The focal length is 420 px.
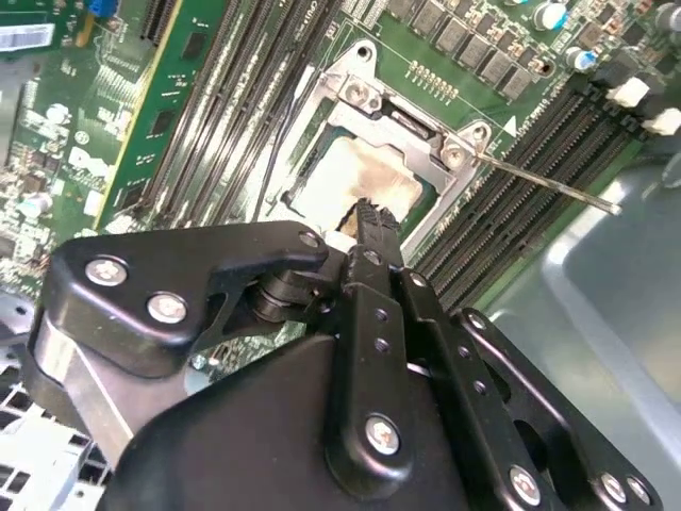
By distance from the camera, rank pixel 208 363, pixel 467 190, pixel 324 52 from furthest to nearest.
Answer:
1. pixel 208 363
2. pixel 467 190
3. pixel 324 52

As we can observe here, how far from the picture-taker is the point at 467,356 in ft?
0.307

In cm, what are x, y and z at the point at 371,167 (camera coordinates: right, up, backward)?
(1.4, 3.5, -17.2)

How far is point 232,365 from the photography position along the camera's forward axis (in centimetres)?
24.0

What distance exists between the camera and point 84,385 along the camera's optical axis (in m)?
0.066

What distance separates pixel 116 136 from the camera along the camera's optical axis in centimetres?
17.3

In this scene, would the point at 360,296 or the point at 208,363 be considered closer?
the point at 360,296

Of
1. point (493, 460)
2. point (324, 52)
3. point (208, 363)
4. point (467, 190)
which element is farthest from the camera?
point (208, 363)

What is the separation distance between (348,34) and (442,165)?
0.204 ft

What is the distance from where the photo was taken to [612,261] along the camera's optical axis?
169 millimetres

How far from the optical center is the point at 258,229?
105 mm

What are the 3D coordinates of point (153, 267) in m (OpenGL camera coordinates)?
(-0.033, -0.003, -0.075)

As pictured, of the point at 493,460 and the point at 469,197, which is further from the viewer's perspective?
the point at 469,197

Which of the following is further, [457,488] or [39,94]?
[39,94]

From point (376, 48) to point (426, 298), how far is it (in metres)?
0.096

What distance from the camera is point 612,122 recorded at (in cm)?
16.3

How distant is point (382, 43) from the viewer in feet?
0.505

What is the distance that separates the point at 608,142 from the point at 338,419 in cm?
16.8

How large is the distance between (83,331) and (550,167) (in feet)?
0.582

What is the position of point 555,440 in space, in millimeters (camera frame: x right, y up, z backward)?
(48, -41, -91)

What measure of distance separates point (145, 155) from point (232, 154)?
34 mm

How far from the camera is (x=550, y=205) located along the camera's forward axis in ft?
0.610
